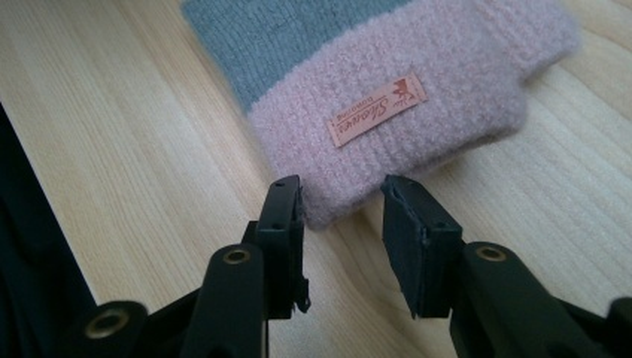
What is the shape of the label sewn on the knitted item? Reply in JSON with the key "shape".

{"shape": "rectangle"}

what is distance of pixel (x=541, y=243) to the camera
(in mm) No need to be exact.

About 113 millimetres.

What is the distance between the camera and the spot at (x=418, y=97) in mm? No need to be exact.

About 105 millimetres.

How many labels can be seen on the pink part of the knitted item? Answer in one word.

One

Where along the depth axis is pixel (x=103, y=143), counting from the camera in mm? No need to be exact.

About 157 millimetres.

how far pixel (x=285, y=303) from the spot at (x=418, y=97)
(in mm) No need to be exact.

About 75 millimetres.

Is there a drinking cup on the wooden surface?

No, there isn't.

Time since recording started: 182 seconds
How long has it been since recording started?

It has been 182 seconds since recording started.

